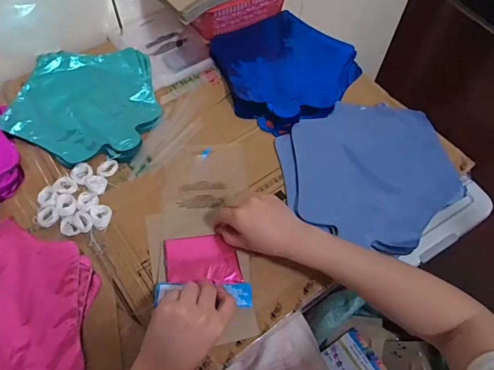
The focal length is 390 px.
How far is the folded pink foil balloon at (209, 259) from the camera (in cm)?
49.6
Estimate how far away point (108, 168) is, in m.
0.55
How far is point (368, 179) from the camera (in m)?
0.57
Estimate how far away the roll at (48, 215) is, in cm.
51.5
